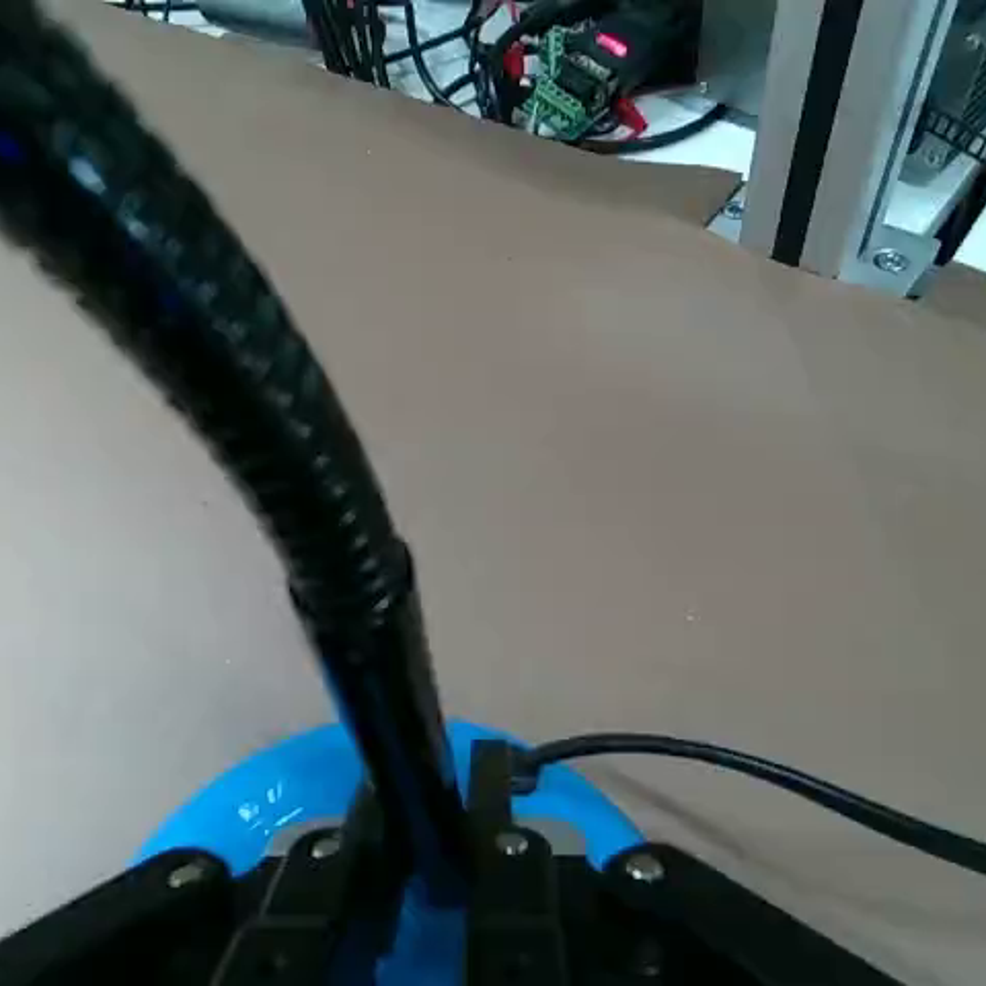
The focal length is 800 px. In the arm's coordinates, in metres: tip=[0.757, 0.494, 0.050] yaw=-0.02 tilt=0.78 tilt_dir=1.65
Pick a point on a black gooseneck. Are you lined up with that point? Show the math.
Black gooseneck: pixel (241, 411)
Going straight down, the gripper lands at: (470, 831)
Offset right in the picture ≈ 0.004 m
Offset up in the picture ≈ -0.016 m, ignoring height (the point only appears above the landing spot because of the viewpoint)
Picture right, in the arm's axes = (cos(yaw), sin(yaw)) = (cos(-0.02), sin(-0.02)) = (1.000, -0.020)
Picture up, in the arm's axes = (-sin(yaw), cos(yaw)) = (0.020, 1.000)
Move = offset right × picture right + offset up × picture up = 0.004 × (1.000, -0.020) + (-0.016) × (0.020, 1.000) = (0.004, -0.016) m
New position = tip + move = (0.757, 0.494) + (0.004, -0.016) = (0.761, 0.478) m
Length of the move = √(0.004² + (-0.016)²) = 0.016 m
Lined up (within 0.02 m)? 0.016 < 0.02, so yes
